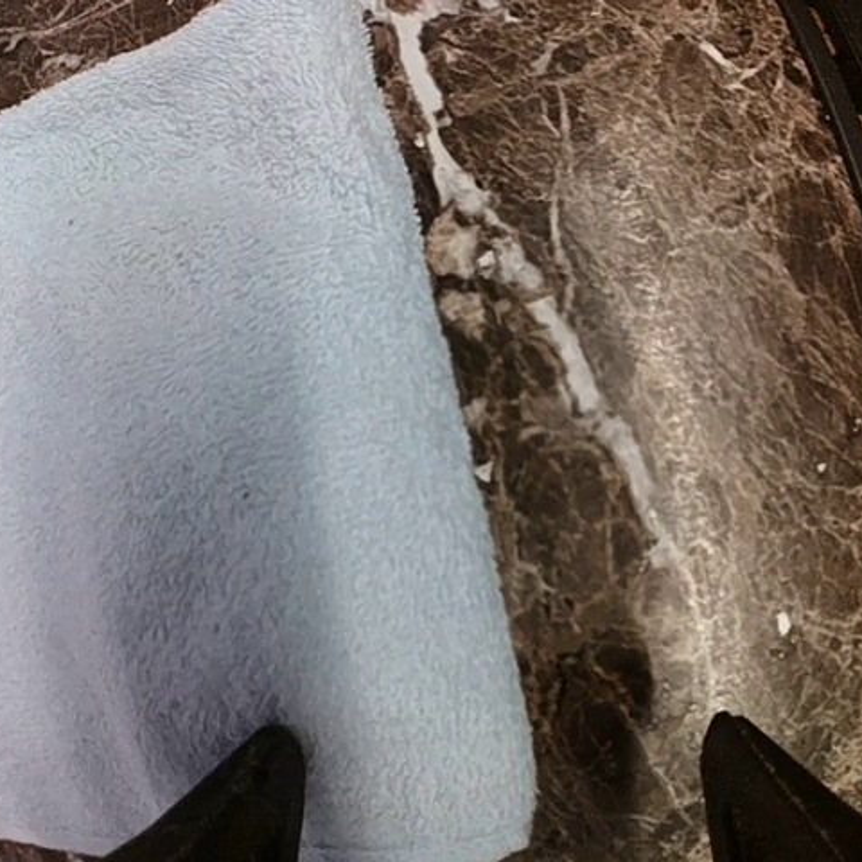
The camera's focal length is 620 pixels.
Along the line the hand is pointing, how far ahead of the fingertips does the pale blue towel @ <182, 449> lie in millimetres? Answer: The fingertips would draw level with the pale blue towel @ <182, 449> after a forward move of 26 mm.
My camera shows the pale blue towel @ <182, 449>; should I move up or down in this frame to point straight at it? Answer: For the jaws to point directly at the pale blue towel @ <182, 449>, the camera frame direction is up.
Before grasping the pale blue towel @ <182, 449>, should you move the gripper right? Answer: No.
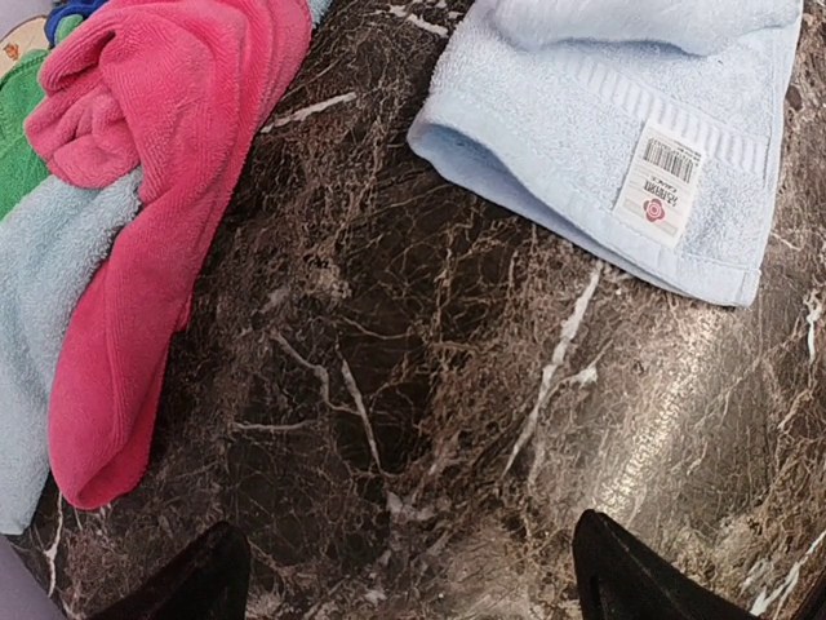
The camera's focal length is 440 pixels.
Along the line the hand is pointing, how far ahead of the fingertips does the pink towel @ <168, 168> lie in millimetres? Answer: The fingertips would draw level with the pink towel @ <168, 168> after a forward move of 79 mm.
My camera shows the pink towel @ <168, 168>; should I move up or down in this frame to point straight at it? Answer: For the jaws to point directly at the pink towel @ <168, 168>, the camera frame direction is up.
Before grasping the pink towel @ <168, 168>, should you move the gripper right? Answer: No.
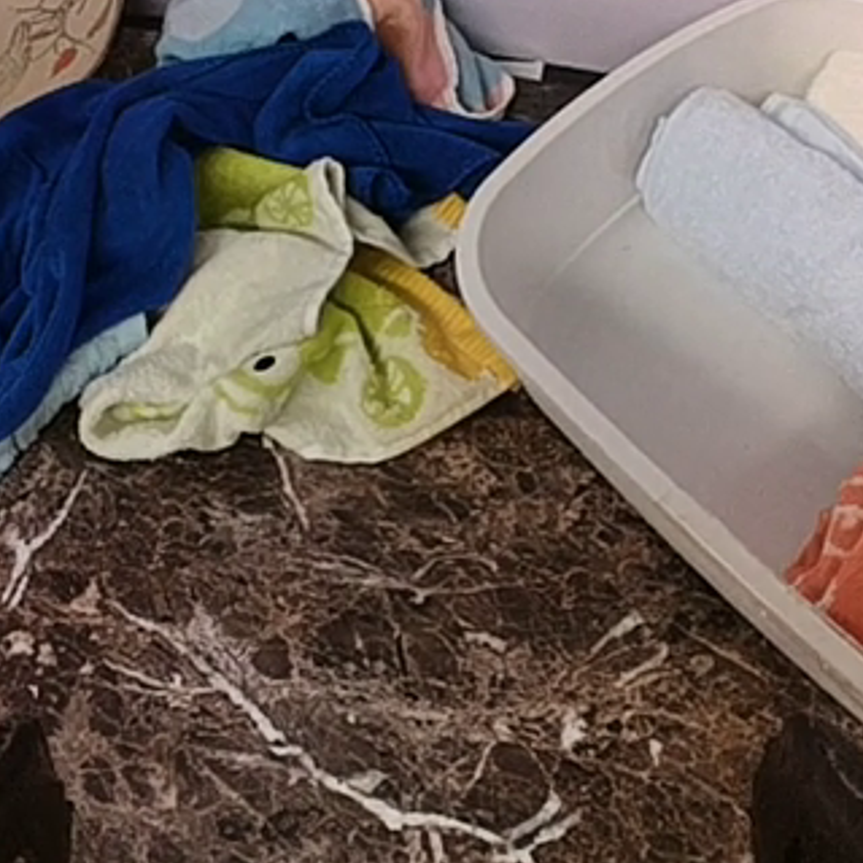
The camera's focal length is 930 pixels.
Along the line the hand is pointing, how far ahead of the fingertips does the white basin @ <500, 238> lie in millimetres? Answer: The fingertips would draw level with the white basin @ <500, 238> after a forward move of 264 mm.
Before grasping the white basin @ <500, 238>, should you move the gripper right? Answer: Yes.
